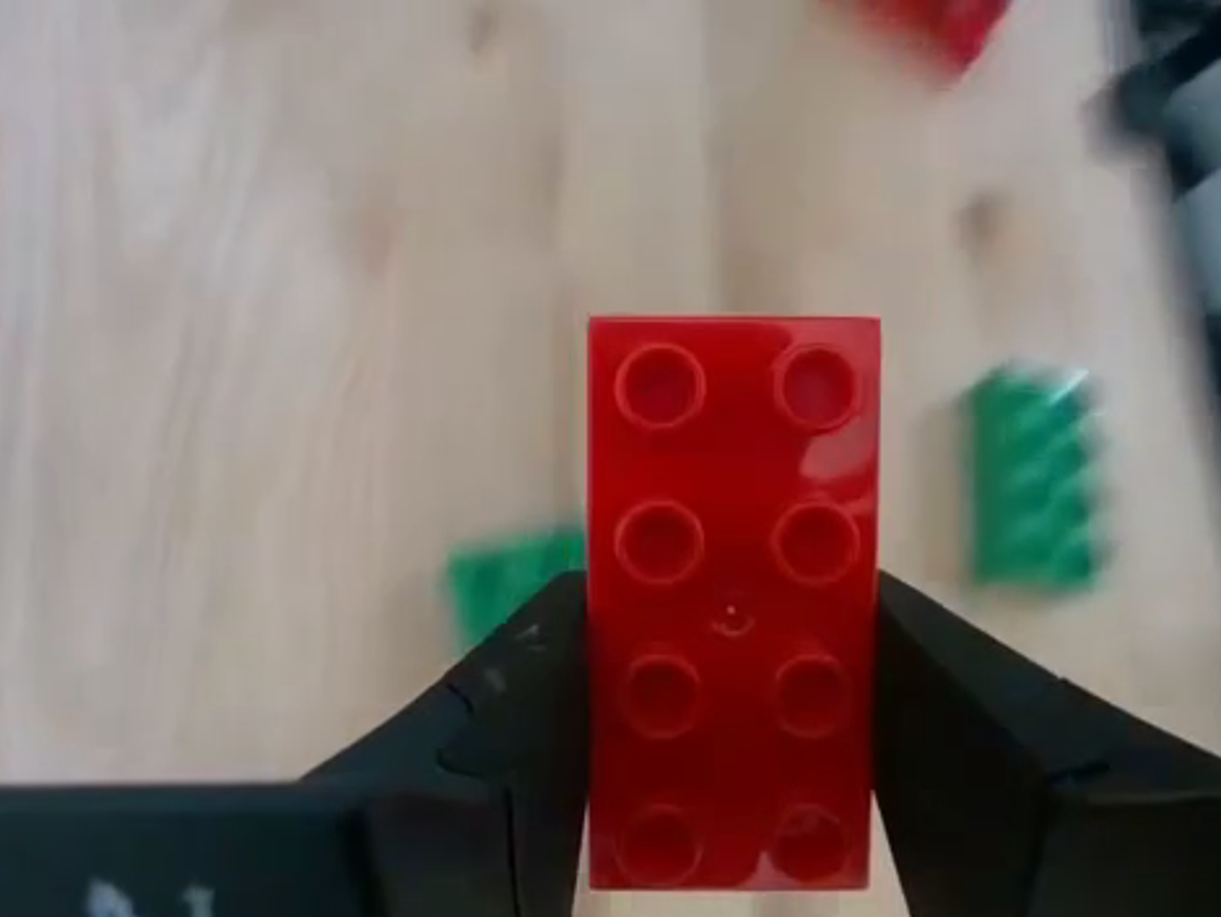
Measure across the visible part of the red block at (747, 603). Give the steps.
Real span ≈ 3.2 cm
Edges: (588, 603), (876, 603)
Span in pixels = 876 - 588 = 288 px
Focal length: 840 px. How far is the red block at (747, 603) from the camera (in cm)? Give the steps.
Depth = focal length × real span / span in pixels = 840 × 3.2 / 288 = 9.3 cm
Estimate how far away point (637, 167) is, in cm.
25.0
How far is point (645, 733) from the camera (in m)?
0.088
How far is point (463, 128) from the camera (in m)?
0.236
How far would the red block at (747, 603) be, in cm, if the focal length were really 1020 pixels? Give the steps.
Depth = focal length × real span / span in pixels = 1020 × 3.2 / 288 = 11.3 cm
